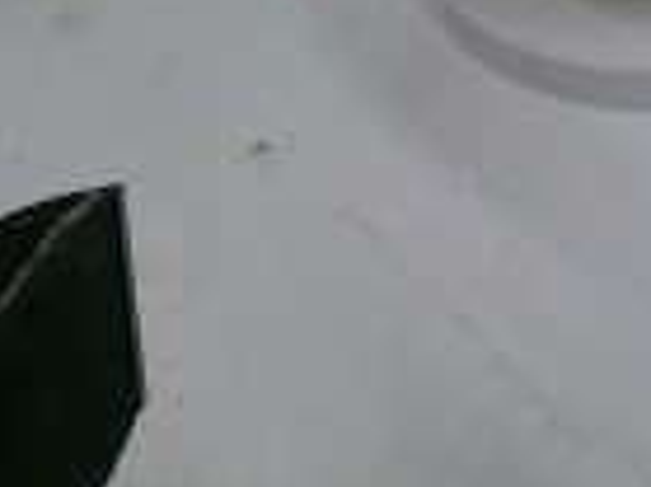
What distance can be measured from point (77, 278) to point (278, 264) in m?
0.190

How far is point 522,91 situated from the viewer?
291 millimetres

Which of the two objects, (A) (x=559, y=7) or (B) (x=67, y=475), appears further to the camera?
(A) (x=559, y=7)

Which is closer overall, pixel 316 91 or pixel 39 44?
pixel 316 91

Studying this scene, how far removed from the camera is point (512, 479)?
21.7 cm

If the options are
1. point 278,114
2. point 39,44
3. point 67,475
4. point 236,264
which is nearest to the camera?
point 67,475

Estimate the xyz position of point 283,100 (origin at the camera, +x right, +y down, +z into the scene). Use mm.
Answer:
(-12, -45, 322)

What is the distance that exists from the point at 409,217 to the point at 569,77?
2.33 inches

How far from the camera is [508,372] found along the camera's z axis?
23.4 cm

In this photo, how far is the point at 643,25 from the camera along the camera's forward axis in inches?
10.65

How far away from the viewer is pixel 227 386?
0.849 ft

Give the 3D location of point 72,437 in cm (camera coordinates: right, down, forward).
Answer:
(-2.1, 1.6, 8.7)

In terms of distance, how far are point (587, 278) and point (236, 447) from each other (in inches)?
3.66

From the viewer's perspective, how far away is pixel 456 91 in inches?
11.79

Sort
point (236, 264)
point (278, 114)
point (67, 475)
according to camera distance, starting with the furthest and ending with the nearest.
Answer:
point (278, 114), point (236, 264), point (67, 475)

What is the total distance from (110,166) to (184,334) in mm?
80

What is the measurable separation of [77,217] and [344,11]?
265 millimetres

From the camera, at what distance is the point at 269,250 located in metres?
0.283

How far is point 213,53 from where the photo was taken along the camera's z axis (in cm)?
35.0

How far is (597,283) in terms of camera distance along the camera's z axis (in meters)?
0.241

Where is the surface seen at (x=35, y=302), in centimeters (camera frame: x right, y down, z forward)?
(-2.2, 0.4, 8.2)

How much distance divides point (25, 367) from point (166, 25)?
305 mm
